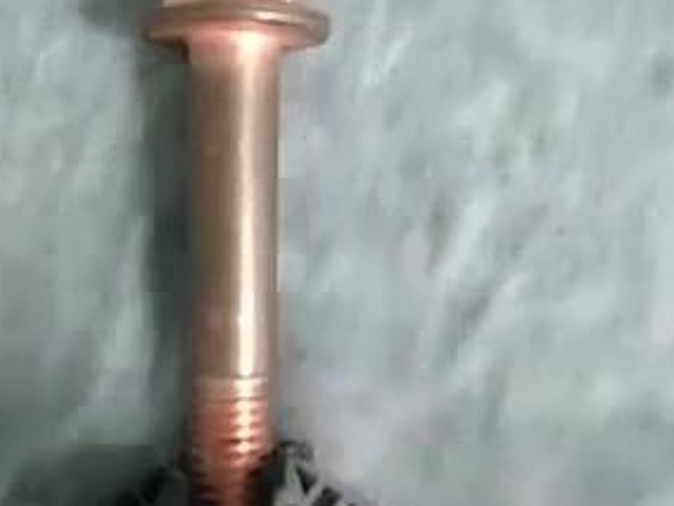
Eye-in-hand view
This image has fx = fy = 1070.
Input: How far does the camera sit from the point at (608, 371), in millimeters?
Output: Its depth is about 127 millimeters.
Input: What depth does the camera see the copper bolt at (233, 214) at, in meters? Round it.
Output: Estimated at 0.11 meters.
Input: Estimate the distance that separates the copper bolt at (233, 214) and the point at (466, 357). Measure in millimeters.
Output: Looks like 33 millimeters.
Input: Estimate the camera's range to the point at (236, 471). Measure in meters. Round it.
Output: I'd say 0.11 meters.
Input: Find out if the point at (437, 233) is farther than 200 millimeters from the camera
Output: no
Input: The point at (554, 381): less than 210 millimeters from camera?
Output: yes
